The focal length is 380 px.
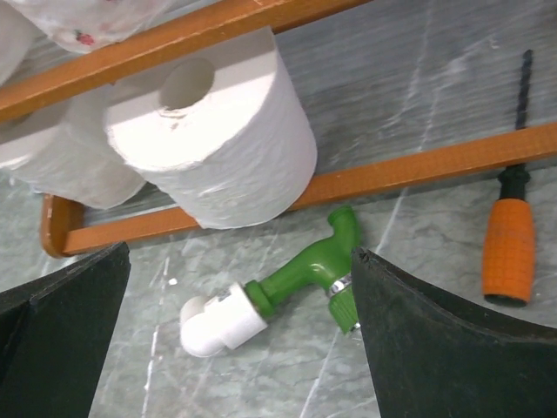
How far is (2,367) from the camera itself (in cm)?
7.2

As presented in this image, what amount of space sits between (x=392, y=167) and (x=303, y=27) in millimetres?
173

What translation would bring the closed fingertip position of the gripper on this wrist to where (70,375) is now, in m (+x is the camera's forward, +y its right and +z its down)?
(-0.049, -0.041, 0.028)

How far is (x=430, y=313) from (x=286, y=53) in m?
0.31

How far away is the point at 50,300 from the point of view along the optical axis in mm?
90

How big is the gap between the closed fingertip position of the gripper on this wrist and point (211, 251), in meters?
0.17

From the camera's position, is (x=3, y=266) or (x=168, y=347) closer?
(x=168, y=347)

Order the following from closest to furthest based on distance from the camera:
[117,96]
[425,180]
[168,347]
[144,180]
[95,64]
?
[95,64] → [117,96] → [425,180] → [168,347] → [144,180]

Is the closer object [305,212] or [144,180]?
[305,212]

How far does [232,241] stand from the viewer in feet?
1.02

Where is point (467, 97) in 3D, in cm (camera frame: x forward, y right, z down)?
(28.9, 14.0, -8.3)

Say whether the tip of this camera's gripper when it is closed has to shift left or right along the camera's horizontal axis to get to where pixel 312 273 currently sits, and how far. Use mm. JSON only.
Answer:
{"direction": "right", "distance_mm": 39}

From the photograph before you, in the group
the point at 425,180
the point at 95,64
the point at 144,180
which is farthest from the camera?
the point at 144,180

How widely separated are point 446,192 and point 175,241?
0.720ft

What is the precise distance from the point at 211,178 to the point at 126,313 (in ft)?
0.59

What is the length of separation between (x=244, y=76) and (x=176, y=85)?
47 millimetres

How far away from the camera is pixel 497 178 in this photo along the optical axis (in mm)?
264

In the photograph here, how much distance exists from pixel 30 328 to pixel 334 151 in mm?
258

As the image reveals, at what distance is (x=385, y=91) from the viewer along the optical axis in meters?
0.31

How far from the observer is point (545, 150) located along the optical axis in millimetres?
244

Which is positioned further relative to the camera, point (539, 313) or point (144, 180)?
point (144, 180)

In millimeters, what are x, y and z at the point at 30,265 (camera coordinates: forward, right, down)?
(367, -255, 58)

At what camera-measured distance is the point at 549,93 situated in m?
0.27

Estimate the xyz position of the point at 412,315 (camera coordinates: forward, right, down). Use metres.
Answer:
(0.093, 0.032, 0.026)

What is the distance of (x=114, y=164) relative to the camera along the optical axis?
282 millimetres

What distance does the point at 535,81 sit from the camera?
278 mm

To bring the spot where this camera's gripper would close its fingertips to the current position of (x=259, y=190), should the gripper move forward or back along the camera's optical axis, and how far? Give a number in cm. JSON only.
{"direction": "forward", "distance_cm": 8.7}
